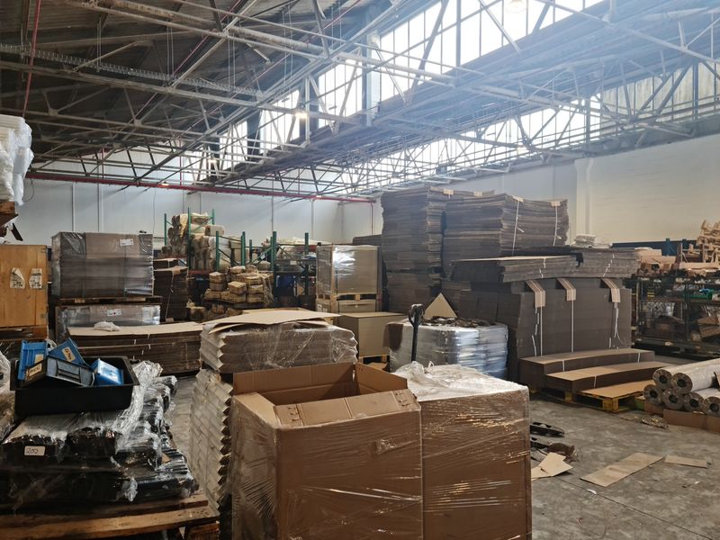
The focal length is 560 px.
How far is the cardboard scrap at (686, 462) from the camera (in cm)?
438.0
